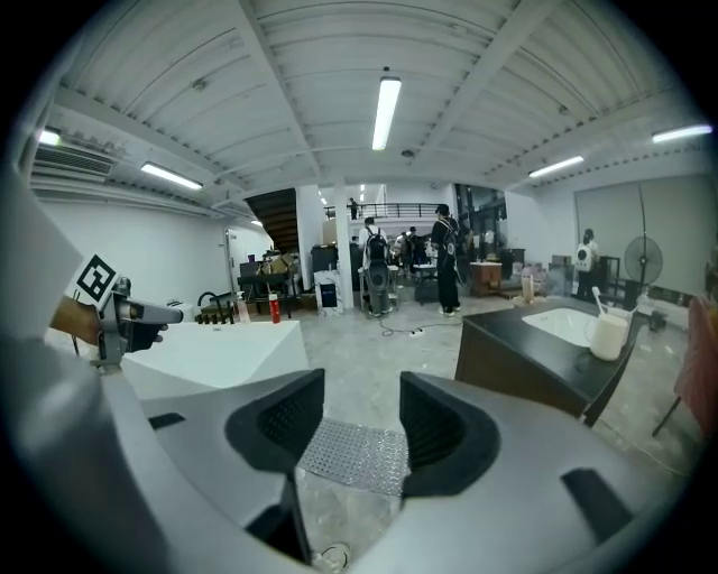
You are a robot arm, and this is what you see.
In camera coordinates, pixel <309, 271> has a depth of 3.64 meters.
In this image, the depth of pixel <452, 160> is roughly 2.70 meters.
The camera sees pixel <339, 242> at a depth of 3.19 meters.
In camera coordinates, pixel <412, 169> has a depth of 3.00 meters.
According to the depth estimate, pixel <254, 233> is 5.12 meters from the camera.
